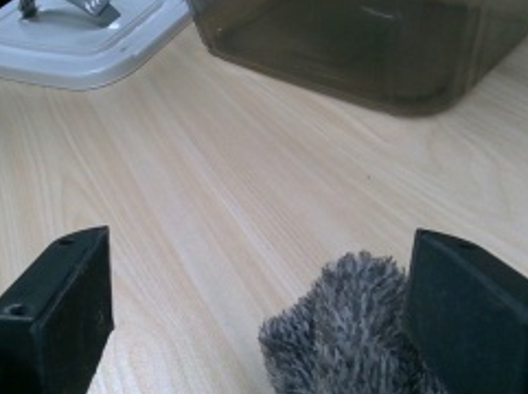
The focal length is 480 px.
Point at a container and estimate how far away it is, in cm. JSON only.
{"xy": [384, 31], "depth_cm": 23.0}
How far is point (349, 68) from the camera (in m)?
0.262
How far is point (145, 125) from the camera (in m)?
0.313
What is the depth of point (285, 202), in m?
0.237
